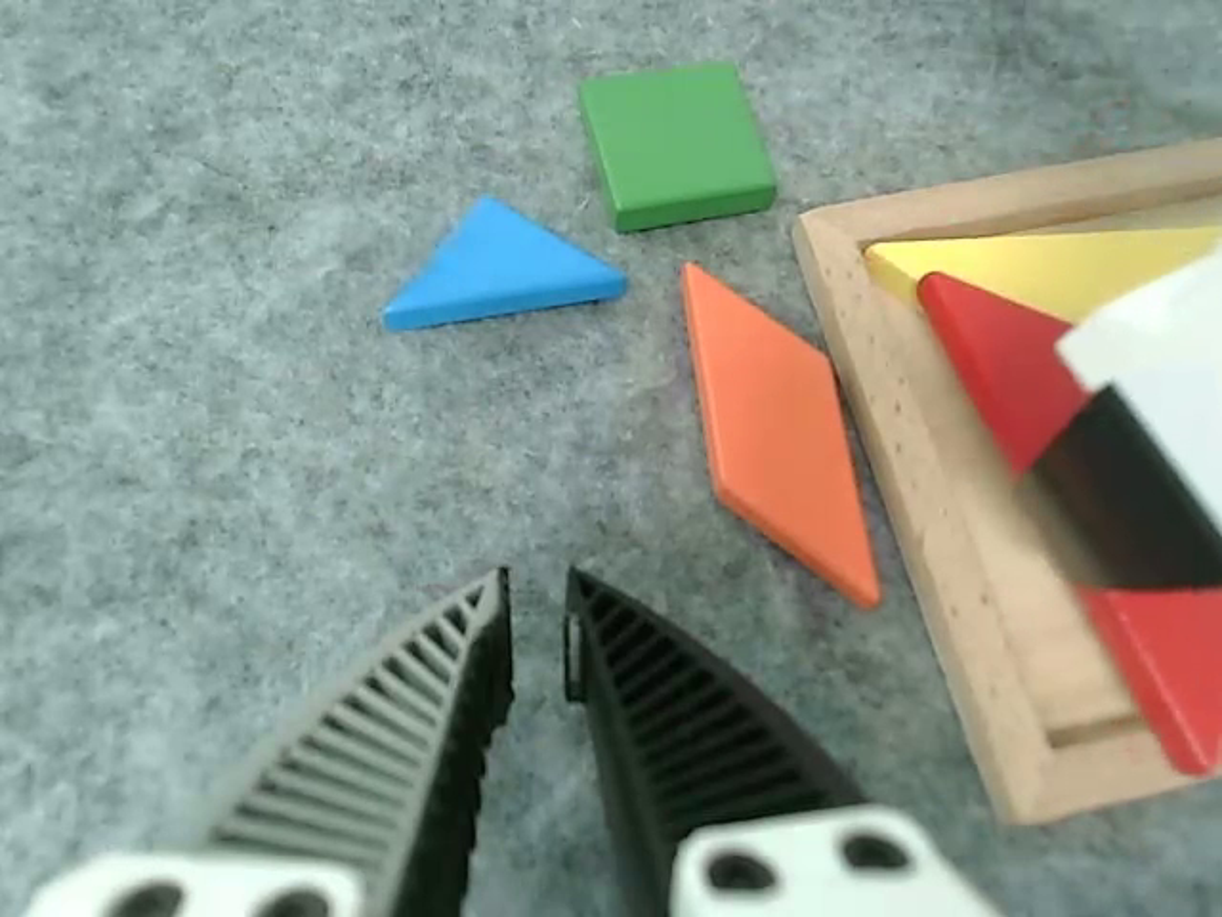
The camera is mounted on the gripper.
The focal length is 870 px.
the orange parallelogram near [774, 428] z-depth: 154 mm
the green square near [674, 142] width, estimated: 34 mm
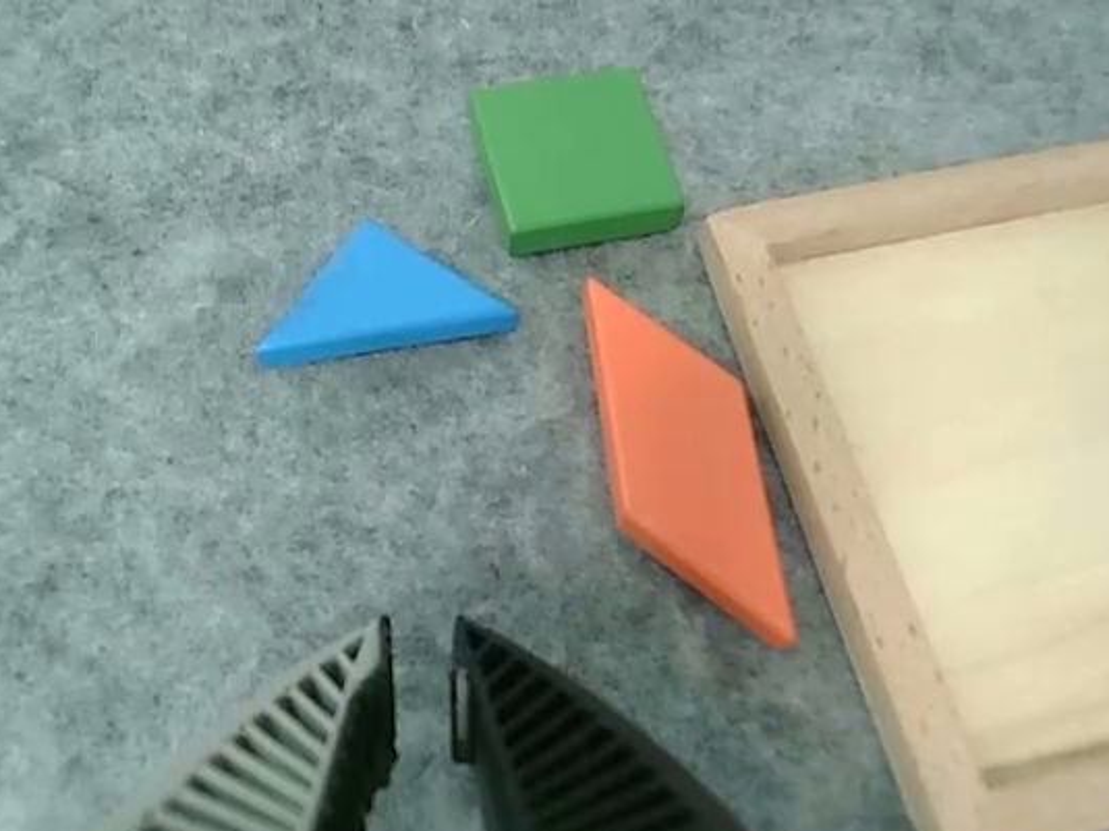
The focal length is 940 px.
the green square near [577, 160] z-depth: 175 mm
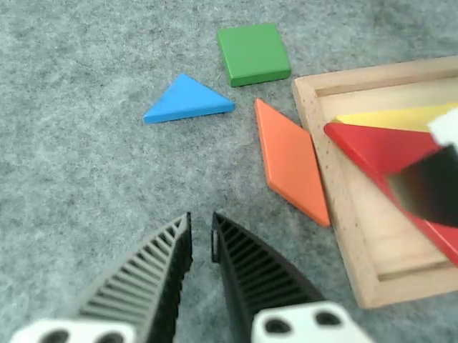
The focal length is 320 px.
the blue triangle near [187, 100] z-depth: 164 mm
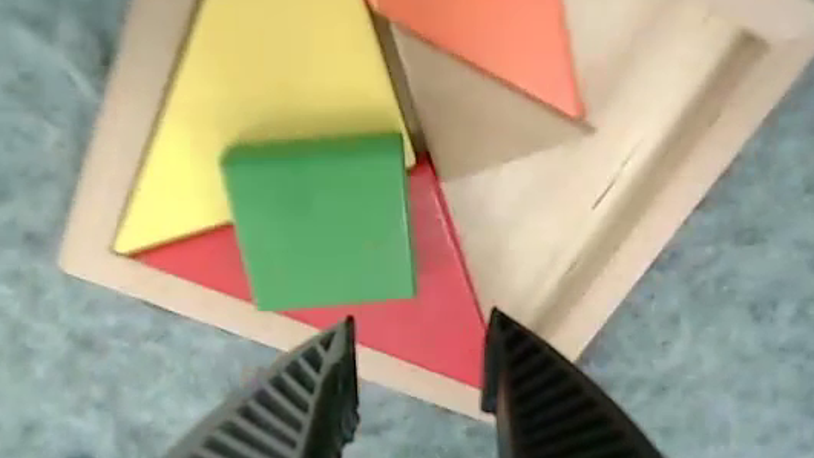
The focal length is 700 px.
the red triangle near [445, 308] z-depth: 157 mm
